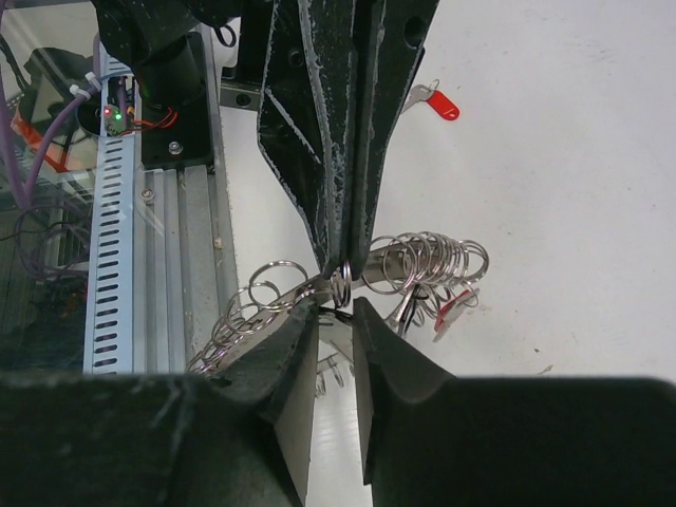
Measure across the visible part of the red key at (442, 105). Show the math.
True size ≈ 4.0 cm
Endpoints: (431, 95), (456, 118)
Apparent size = √((456 − 431)² + (118 − 95)²) = 34 px
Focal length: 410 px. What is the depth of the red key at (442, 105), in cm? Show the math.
Depth = focal length × true size / apparent size = 410 × 4.0 / 34 = 48.2 cm
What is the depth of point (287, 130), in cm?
16.2
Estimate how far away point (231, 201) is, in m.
0.39
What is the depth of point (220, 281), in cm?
35.9
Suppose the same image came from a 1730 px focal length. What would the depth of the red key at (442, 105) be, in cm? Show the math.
Depth = focal length × true size / apparent size = 1730 × 4.0 / 34 = 203.5 cm
